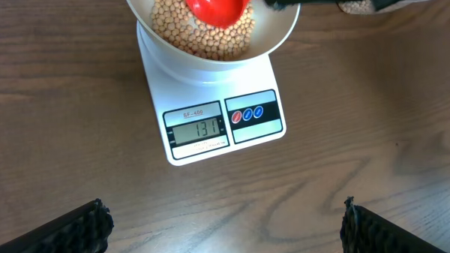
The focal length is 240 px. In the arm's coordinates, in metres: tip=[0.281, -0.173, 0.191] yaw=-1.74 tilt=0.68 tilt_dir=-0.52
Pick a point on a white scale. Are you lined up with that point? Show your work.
White scale: pixel (219, 109)
Going straight down, the gripper lands at: (181, 189)
Gap right in the picture ≈ 0.038 m
Gap up in the picture ≈ 0.092 m
Picture right, in the arm's axes = (cos(yaw), sin(yaw)) = (cos(-1.74), sin(-1.74)) = (-0.168, -0.986)
Picture up, in the arm's axes = (-sin(yaw), cos(yaw)) = (0.986, -0.168)
Move = gap right · picture right + gap up · picture up = 0.038 · (-0.168, -0.986) + 0.092 · (0.986, -0.168) = (0.084, -0.053) m
Target = tip + move = (0.281, -0.173) + (0.084, -0.053) = (0.365, -0.226) m
Distance to move = √(0.084² + (-0.053)²) = 0.099 m
Lined up (within 0.02 m)? 0.099 ≥ 0.02, so no
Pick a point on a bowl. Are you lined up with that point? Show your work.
Bowl: pixel (275, 22)
Going straight down, the gripper lands at: (181, 189)
Gap right in the picture ≈ 0.082 m
Gap up in the picture ≈ 0.173 m
Picture right, in the arm's axes = (cos(yaw), sin(yaw)) = (cos(-1.74), sin(-1.74)) = (-0.168, -0.986)
Picture up, in the arm's axes = (-sin(yaw), cos(yaw)) = (0.986, -0.168)
Move = gap right · picture right + gap up · picture up = 0.082 · (-0.168, -0.986) + 0.173 · (0.986, -0.168) = (0.157, -0.110) m
Target = tip + move = (0.281, -0.173) + (0.157, -0.110) = (0.438, -0.283) m
Distance to move = √(0.157² + (-0.110)²) = 0.192 m
Lined up (within 0.02 m)? 0.192 ≥ 0.02, so no
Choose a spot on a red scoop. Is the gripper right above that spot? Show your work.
Red scoop: pixel (217, 10)
Going straight down, the gripper lands at: (181, 189)
Gap right in the picture ≈ 0.020 m
Gap up in the picture ≈ 0.175 m
Picture right, in the arm's axes = (cos(yaw), sin(yaw)) = (cos(-1.74), sin(-1.74)) = (-0.168, -0.986)
Picture up, in the arm's axes = (-sin(yaw), cos(yaw)) = (0.986, -0.168)
Move = gap right · picture right + gap up · picture up = 0.020 · (-0.168, -0.986) + 0.175 · (0.986, -0.168) = (0.169, -0.049) m
Target = tip + move = (0.281, -0.173) + (0.169, -0.049) = (0.450, -0.222) m
Distance to move = √(0.169² + (-0.049)²) = 0.176 m
Lined up (within 0.02 m)? 0.176 ≥ 0.02, so no
